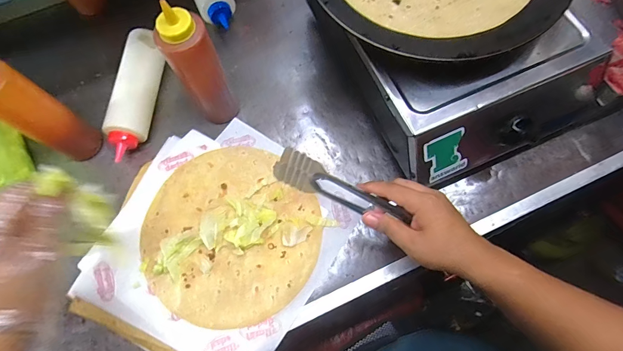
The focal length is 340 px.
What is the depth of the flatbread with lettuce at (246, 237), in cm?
47.3
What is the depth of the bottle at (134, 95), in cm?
53.3
